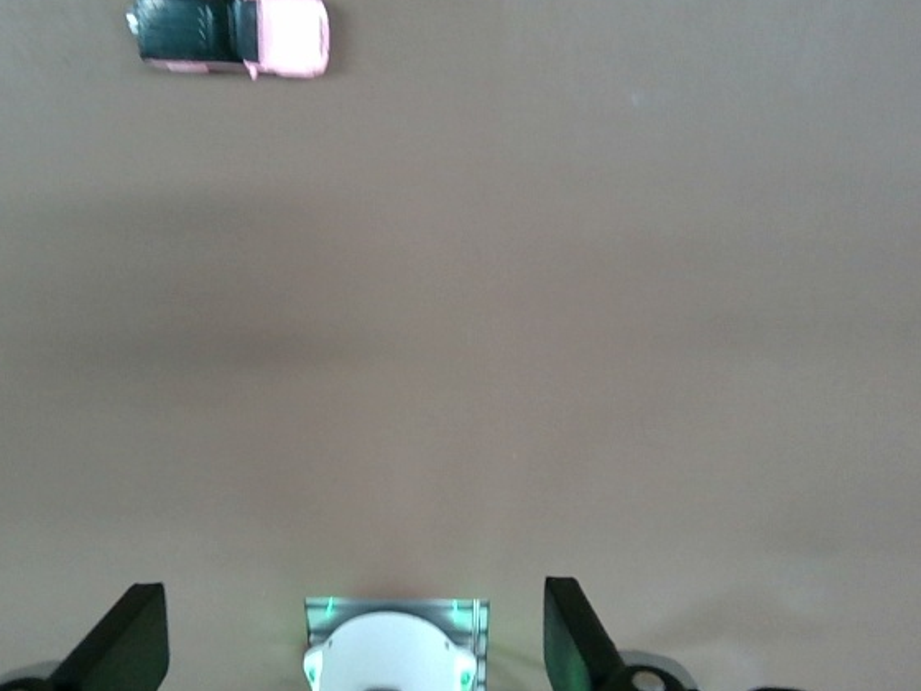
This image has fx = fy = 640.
Operator: what depth is the jeep at (232, 33) at
(in cm)
Robot: The image puts the jeep at (232, 33) at a depth of 42.2 centimeters.
Operator: State whether the jeep at (232, 33) appears left or right of the gripper.
Robot: In this image, the jeep at (232, 33) sits on the gripper's left.
Operator: According to the camera on the gripper, do we move up or down to point at the jeep at (232, 33)?
Robot: To face the jeep at (232, 33) head-on, the arm should shift in its camera frame up.
